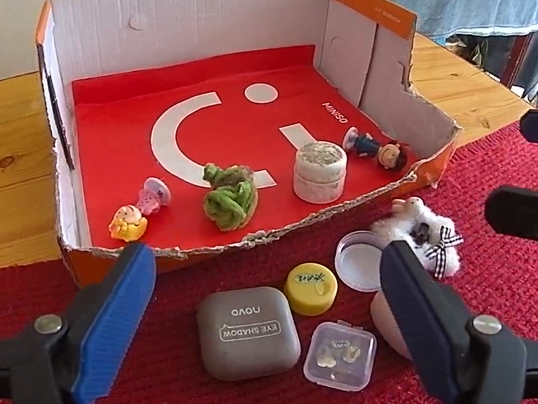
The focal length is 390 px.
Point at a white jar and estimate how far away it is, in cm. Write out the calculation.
Position in the image: (318, 174)
Edge pixels: (293, 171), (346, 174)
Size in the image = √((346 - 293)² + (174 - 171)²) = 53 px
Real size ≈ 3.5 cm
Distance from the camera = focal length · real size / size in the image = 390 · 3.5 / 53 = 25.8 cm
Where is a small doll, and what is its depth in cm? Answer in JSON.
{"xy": [378, 149], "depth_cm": 29.1}
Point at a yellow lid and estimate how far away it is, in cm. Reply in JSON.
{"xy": [312, 286], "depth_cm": 20.3}
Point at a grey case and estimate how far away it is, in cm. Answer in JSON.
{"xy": [247, 330], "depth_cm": 17.3}
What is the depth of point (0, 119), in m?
0.321
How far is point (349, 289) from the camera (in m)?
0.216
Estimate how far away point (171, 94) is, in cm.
36.1
